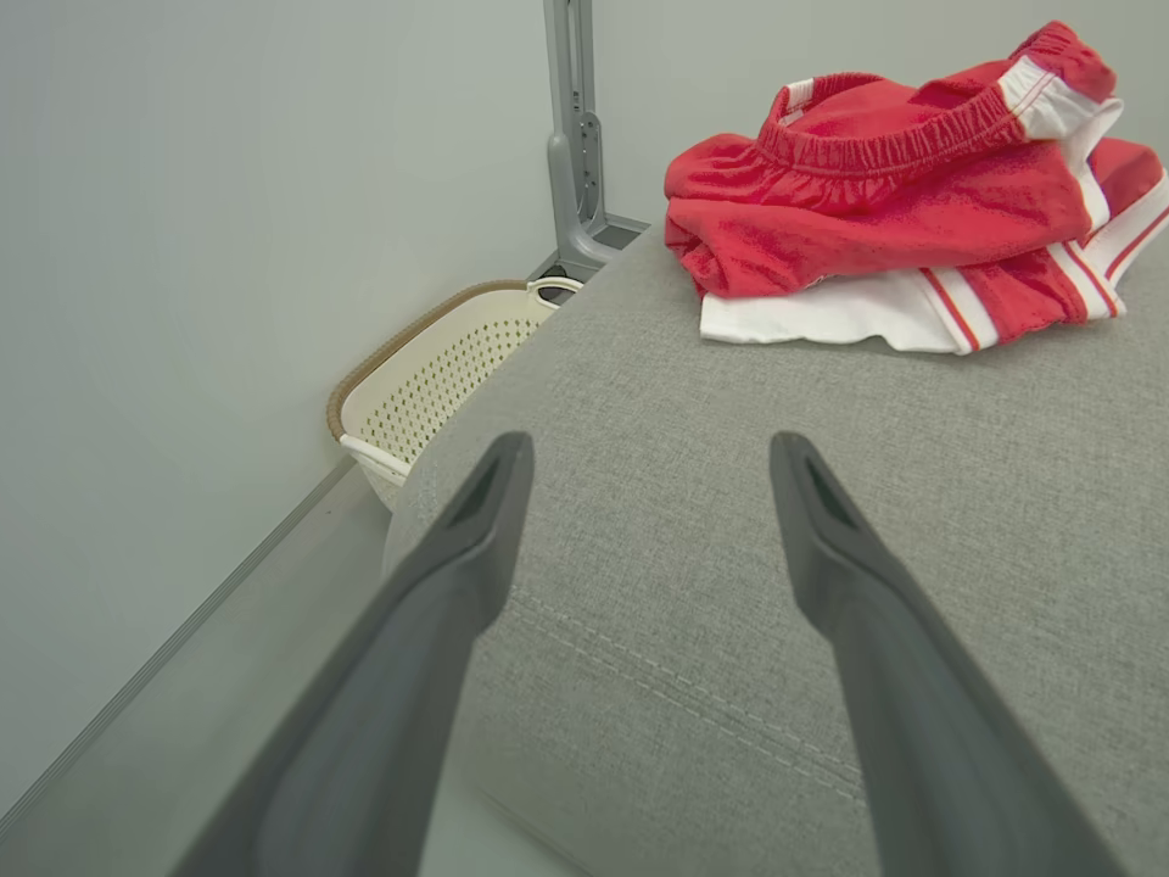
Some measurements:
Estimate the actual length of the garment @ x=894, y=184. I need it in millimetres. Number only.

238

